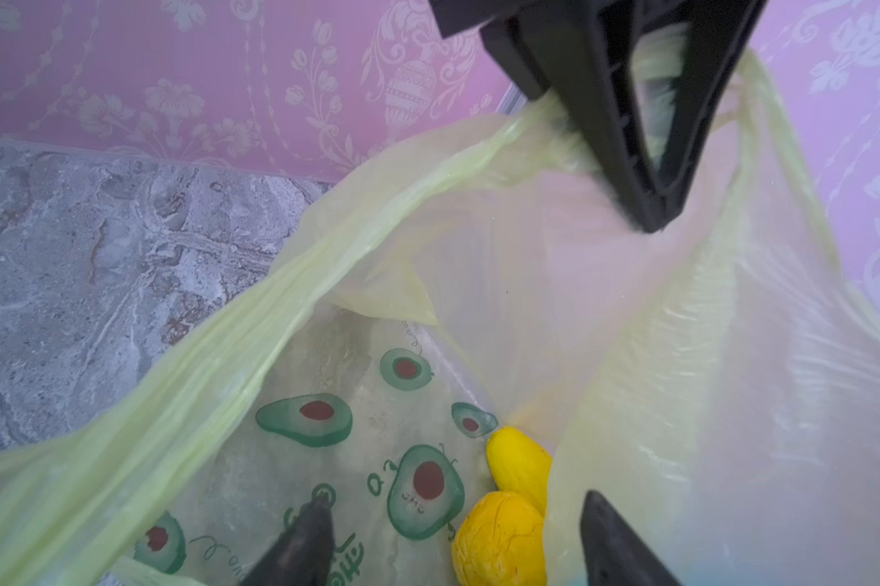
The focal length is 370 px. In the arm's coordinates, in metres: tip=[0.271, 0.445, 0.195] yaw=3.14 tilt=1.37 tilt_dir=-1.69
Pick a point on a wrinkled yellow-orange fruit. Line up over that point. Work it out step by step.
Wrinkled yellow-orange fruit: at (497, 550)
Going straight down, the gripper lands: below the image
Offset right in the image: about 0.101 m
Offset up in the image: about 0.043 m
Image right, in the arm's axes = (cos(yaw), sin(yaw)) = (cos(3.14), sin(3.14)) = (-1.000, 0.002)
Image up, in the arm's axes = (-sin(yaw), cos(yaw)) = (-0.002, -1.000)
Move = offset right * image right + offset up * image up = 0.101 * (-1.000, 0.002) + 0.043 * (-0.002, -1.000) = (-0.101, -0.043) m
New position = tip + move = (0.271, 0.445) + (-0.101, -0.043) = (0.170, 0.402) m
Distance to move = sqrt((-0.101)^2 + (-0.043)^2) = 0.110 m
Lined up before moving (within 0.02 m)? 0.110 >= 0.02, so no
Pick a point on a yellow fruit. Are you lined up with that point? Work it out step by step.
Yellow fruit: at (519, 460)
Going straight down, the gripper lands: below the image
Offset right in the image: about 0.135 m
Offset up in the image: about 0.110 m
Image right, in the arm's axes = (cos(yaw), sin(yaw)) = (cos(3.14), sin(3.14)) = (-1.000, 0.002)
Image up, in the arm's axes = (-sin(yaw), cos(yaw)) = (-0.002, -1.000)
Move = offset right * image right + offset up * image up = 0.135 * (-1.000, 0.002) + 0.110 * (-0.002, -1.000) = (-0.135, -0.110) m
New position = tip + move = (0.271, 0.445) + (-0.135, -0.110) = (0.136, 0.335) m
Distance to move = sqrt((-0.135)^2 + (-0.110)^2) = 0.174 m
Lined up (within 0.02 m)? 0.174 >= 0.02, so no
